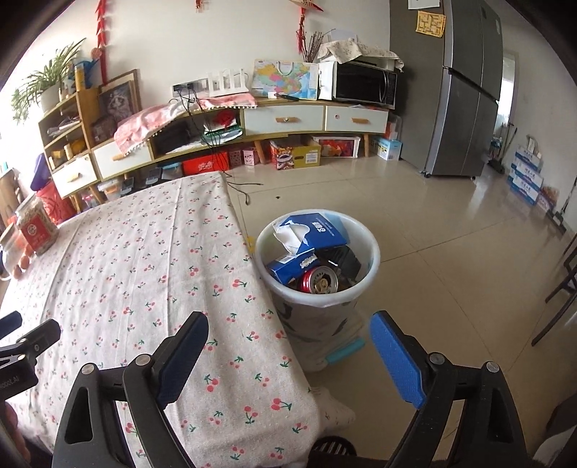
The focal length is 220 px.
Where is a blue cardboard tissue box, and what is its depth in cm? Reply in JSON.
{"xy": [305, 233], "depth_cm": 28.3}
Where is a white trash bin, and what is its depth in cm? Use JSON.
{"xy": [323, 325], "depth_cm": 34.9}
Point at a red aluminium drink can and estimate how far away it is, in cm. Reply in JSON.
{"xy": [319, 280], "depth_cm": 28.7}
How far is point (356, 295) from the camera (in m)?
0.27
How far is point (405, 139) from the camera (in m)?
1.31
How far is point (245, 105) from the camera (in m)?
0.96
